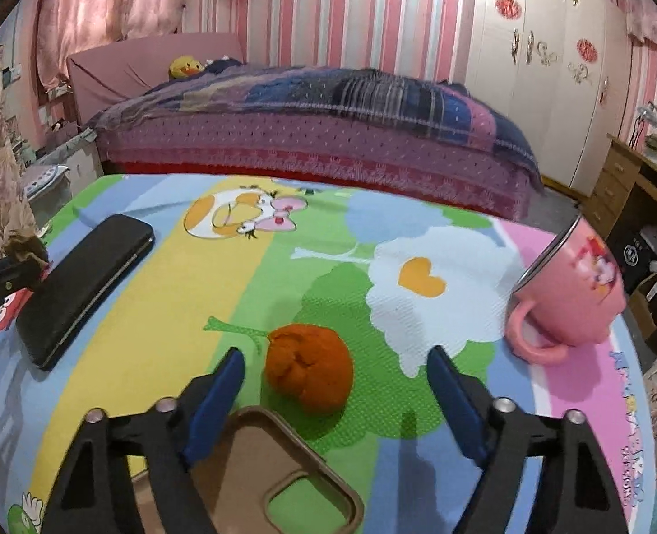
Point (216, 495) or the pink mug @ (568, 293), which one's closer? point (216, 495)
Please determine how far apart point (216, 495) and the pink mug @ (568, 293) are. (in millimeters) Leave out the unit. 211
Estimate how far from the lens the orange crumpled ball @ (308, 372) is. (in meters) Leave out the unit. 0.113
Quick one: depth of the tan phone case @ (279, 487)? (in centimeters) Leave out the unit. 9.1
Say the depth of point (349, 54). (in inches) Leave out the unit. 83.3
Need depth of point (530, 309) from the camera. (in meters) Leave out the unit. 0.144
